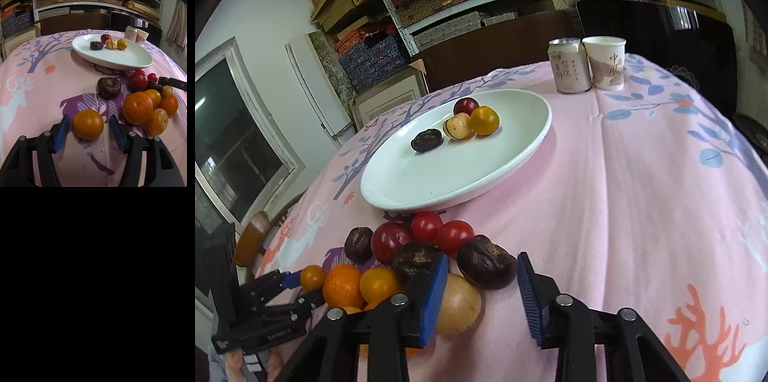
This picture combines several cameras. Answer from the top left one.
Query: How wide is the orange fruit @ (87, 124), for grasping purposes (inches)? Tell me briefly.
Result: I'd say 1.5 in.
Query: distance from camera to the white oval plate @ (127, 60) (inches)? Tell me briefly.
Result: Approximately 8.8 in.
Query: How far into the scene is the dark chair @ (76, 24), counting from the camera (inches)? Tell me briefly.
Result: It's roughly 31.9 in from the lens.
